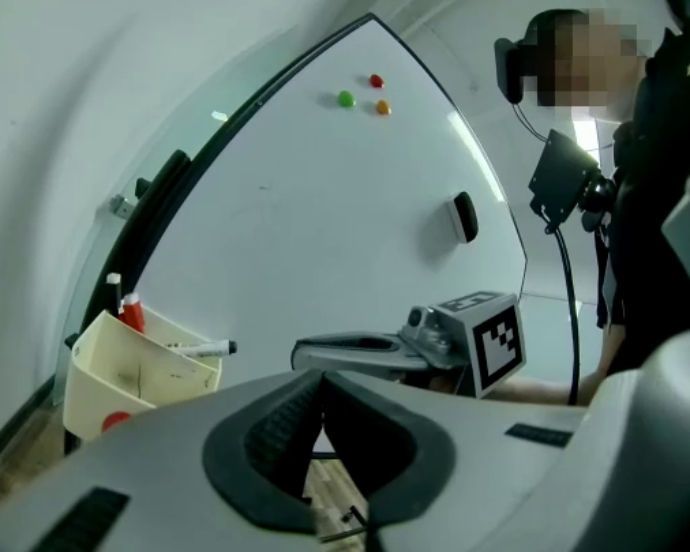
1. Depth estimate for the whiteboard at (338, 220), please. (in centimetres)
26.5
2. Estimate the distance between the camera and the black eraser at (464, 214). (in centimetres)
38.0
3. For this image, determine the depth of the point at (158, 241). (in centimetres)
15.8
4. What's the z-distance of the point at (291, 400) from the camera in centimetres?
7.6
